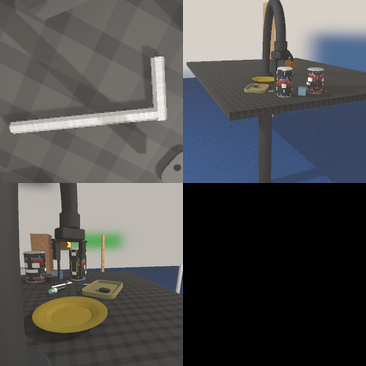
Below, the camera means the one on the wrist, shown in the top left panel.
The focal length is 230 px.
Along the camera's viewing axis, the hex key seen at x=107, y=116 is 11.4 centimeters out.
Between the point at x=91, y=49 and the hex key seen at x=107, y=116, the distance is 3.4 centimeters.
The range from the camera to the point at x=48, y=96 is 12.2 centimeters.
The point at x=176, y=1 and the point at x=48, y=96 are 7.5 centimeters apart.
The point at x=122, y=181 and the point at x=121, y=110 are 4.0 centimeters apart.
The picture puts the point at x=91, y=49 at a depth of 11.7 centimeters.
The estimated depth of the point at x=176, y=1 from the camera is 11.1 centimeters.
